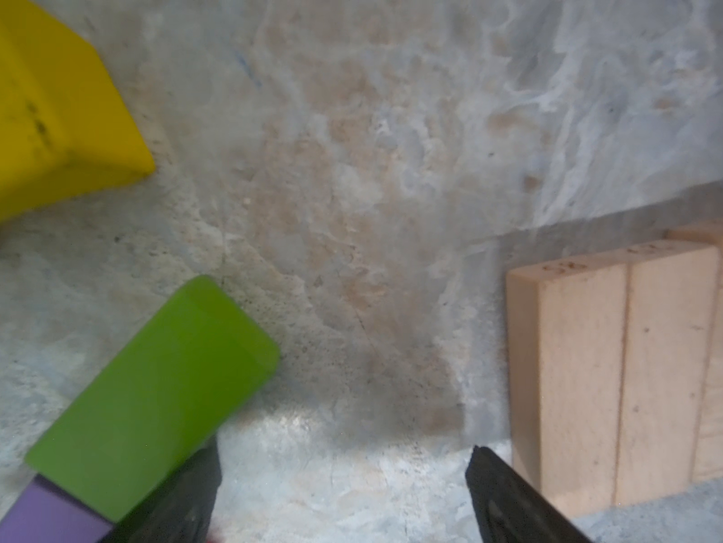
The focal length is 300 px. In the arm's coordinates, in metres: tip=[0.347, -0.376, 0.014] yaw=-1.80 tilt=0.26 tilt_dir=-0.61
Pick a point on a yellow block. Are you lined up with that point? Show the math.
Yellow block: at (32, 134)
Spot straight below the gripper: (339, 451)
Gap right in the picture ≈ -0.050 m
Gap up in the picture ≈ 0.082 m
Picture right, in the arm's axes = (cos(yaw), sin(yaw)) = (cos(-1.80), sin(-1.80)) = (-0.227, -0.974)
Picture up, in the arm's axes = (-sin(yaw), cos(yaw)) = (0.974, -0.227)
Move = gap right · picture right + gap up · picture up = -0.050 · (-0.227, -0.974) + 0.082 · (0.974, -0.227) = (0.091, 0.030) m
Target = tip + move = (0.347, -0.376) + (0.091, 0.030) = (0.438, -0.346) m
Length of the move = √(0.091² + 0.030²) = 0.096 m
Lined up (within 0.02 m)? 0.096 ≥ 0.02, so no
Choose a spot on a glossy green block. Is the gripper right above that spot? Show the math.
Glossy green block: at (201, 357)
Spot straight below the gripper: (339, 451)
Gap right in the picture ≈ -0.034 m
Gap up in the picture ≈ 0.039 m
Picture right, in the arm's axes = (cos(yaw), sin(yaw)) = (cos(-1.80), sin(-1.80)) = (-0.227, -0.974)
Picture up, in the arm's axes = (-sin(yaw), cos(yaw)) = (0.974, -0.227)
Move = gap right · picture right + gap up · picture up = -0.034 · (-0.227, -0.974) + 0.039 · (0.974, -0.227) = (0.046, 0.024) m
Target = tip + move = (0.347, -0.376) + (0.046, 0.024) = (0.393, -0.352) m
Length of the move = √(0.046² + 0.024²) = 0.052 m
Lined up (within 0.02 m)? 0.052 ≥ 0.02, so no
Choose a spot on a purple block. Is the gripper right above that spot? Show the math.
Purple block: at (47, 517)
Spot straight below the gripper: (339, 451)
Gap right in the picture ≈ -0.079 m
Gap up in the picture ≈ -0.002 m
Picture right, in the arm's axes = (cos(yaw), sin(yaw)) = (cos(-1.80), sin(-1.80)) = (-0.227, -0.974)
Picture up, in the arm's axes = (-sin(yaw), cos(yaw)) = (0.974, -0.227)
Move = gap right · picture right + gap up · picture up = -0.079 · (-0.227, -0.974) + (-0.002) · (0.974, -0.227) = (0.016, 0.077) m
Target = tip + move = (0.347, -0.376) + (0.016, 0.077) = (0.363, -0.299) m
Length of the move = √(0.016² + 0.077²) = 0.079 m
Lined up (within 0.02 m)? 0.079 ≥ 0.02, so no
